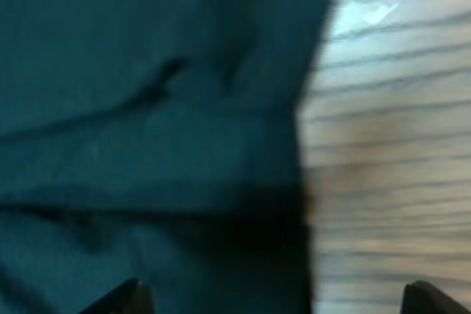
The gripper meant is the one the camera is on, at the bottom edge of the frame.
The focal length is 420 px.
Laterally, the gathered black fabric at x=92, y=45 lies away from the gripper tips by 7.0 cm left.
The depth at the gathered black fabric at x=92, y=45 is 15.8 cm.
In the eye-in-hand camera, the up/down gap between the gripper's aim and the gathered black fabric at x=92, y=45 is 4.1 cm up.
